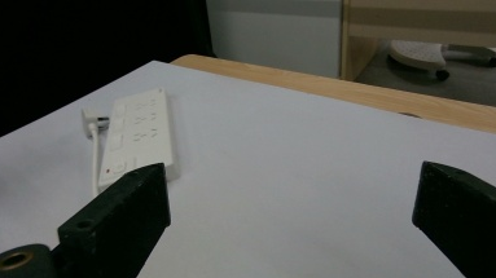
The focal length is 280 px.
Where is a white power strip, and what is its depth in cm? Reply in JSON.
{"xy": [140, 145], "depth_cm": 35.4}
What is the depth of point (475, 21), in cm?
110.0
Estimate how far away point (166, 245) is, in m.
0.267
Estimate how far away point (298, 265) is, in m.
0.236
